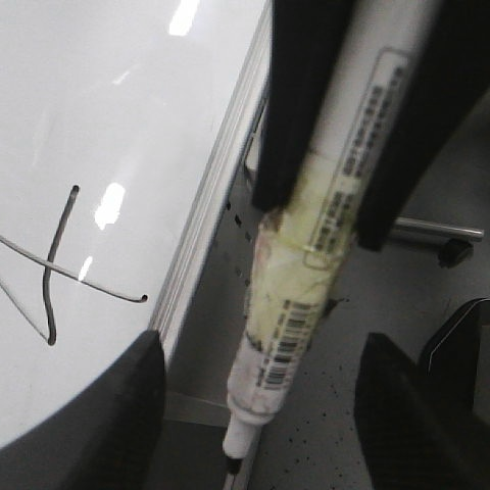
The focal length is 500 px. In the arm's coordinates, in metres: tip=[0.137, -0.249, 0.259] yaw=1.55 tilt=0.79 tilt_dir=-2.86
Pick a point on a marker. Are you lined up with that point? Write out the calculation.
Marker: pixel (308, 245)
Going straight down, the gripper lands at: (260, 367)
Gap right in the image ≈ 0.017 m
Gap up in the image ≈ 0.017 m
Image right, in the arm's axes = (cos(yaw), sin(yaw)) = (cos(1.55), sin(1.55)) = (0.021, 1.000)
Image up, in the arm's axes = (-sin(yaw), cos(yaw)) = (-1.000, 0.021)
Move = gap right * image right + gap up * image up = 0.017 * (0.021, 1.000) + 0.017 * (-1.000, 0.021) = (-0.017, 0.017) m
Target = tip + move = (0.137, -0.249) + (-0.017, 0.017) = (0.120, -0.232) m
Length of the move = sqrt((-0.017)^2 + 0.017^2) = 0.024 m
Lined up (within 0.02 m)? 0.024 >= 0.02, so no
